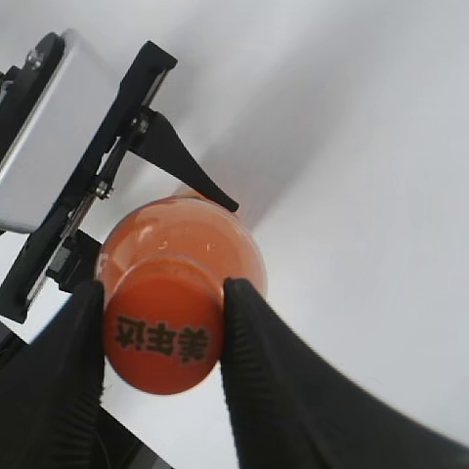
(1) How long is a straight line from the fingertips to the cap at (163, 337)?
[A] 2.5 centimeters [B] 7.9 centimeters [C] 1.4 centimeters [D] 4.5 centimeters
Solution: C
